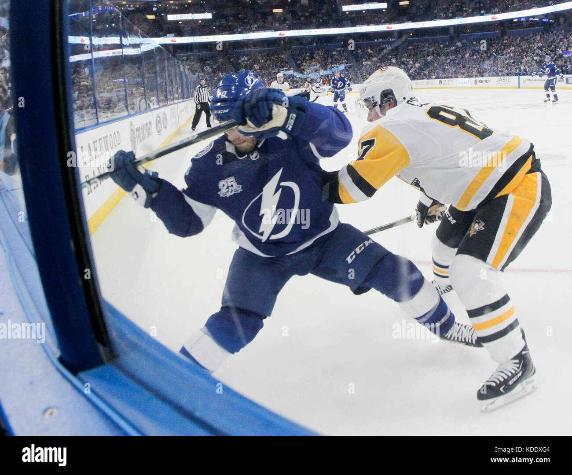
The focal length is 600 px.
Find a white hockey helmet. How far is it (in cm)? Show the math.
Position in the image: (385, 87)
Endpoints: (359, 95), (410, 79)
Size in the image = sqrt((410 - 359)^2 + (95 - 79)^2) = 53 px
Real size ≈ 24.5 cm
Depth = focal length * real size / size in the image = 600 * 24.5 / 53 = 277.4 cm
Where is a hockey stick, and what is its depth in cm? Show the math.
Position in the image: (170, 149)
Endpoints: (81, 185), (236, 122)
Size in the image = sqrt((236 - 81)^2 + (185 - 122)^2) = 167 px
Real size ≈ 65.8 cm
Depth = focal length * real size / size in the image = 600 * 65.8 / 167 = 236.4 cm
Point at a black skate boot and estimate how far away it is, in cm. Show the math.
Position in the image: (508, 381)
Endpoints: (480, 410), (531, 358)
Size in the image = sqrt((531 - 480)^2 + (410 - 358)^2) = 73 px
Real size ≈ 28.4 cm
Depth = focal length * real size / size in the image = 600 * 28.4 / 73 = 233.4 cm
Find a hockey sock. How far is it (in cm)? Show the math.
Position in the image: (486, 307)
Endpoints: (460, 254), (512, 356)
Size in the image = sqrt((512 - 460)^2 + (356 - 254)^2) = 114 px
Real size ≈ 45.5 cm
Depth = focal length * real size / size in the image = 600 * 45.5 / 114 = 239.5 cm
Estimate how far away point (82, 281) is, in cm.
170.2
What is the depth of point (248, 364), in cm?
258.8
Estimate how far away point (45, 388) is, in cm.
169.2
